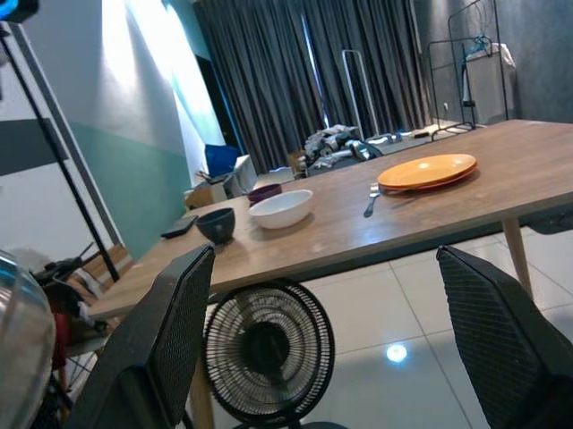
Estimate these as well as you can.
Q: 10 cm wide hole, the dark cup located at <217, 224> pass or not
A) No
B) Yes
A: B
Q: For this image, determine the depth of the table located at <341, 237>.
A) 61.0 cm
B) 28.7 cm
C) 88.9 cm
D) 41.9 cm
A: A
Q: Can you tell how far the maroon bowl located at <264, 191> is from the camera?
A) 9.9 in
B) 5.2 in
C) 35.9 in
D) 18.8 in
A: C
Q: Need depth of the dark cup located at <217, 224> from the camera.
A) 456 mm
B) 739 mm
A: B
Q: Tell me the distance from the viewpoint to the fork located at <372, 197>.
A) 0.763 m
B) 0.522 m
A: A
